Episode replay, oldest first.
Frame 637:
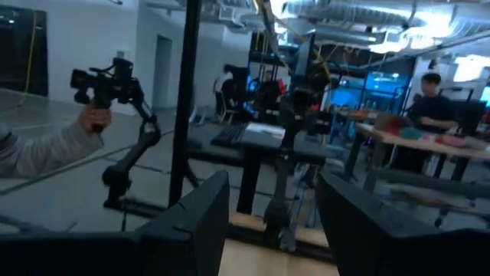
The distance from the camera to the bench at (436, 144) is 2.12 metres.
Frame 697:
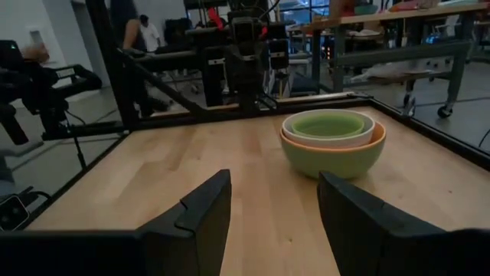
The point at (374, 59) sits 2.12 metres from the camera.
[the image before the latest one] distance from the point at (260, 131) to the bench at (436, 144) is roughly 1.74 metres
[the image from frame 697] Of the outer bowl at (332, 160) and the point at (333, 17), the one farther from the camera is the point at (333, 17).
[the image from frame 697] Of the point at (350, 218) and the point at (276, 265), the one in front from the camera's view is the point at (350, 218).
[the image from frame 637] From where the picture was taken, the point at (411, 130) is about 2.20 metres away.
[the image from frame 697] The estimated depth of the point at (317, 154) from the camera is 0.36 metres.
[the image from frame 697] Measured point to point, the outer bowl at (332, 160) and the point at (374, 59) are 2.14 metres apart.
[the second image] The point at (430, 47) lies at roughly 2.12 metres from the camera.
